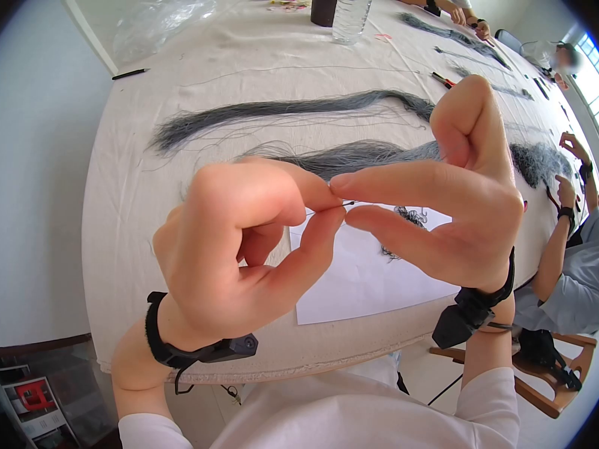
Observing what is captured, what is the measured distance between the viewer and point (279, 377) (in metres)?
0.241

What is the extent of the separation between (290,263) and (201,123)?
0.301 meters

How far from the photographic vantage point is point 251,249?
11.7 cm

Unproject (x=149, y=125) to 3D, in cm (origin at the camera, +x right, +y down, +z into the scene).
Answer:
(-25.8, -17.3, 30.6)

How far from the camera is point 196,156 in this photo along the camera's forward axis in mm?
299

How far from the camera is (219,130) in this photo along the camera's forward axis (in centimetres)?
31.2

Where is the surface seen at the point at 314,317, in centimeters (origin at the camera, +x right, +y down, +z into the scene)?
(1.9, 11.2, 26.0)

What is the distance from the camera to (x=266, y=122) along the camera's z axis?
322mm

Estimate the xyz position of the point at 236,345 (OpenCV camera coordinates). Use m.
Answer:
(-0.053, 0.103, 0.170)

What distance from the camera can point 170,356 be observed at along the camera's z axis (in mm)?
132

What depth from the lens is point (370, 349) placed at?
254 millimetres

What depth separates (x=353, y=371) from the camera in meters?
0.346

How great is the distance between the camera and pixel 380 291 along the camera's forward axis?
0.270m
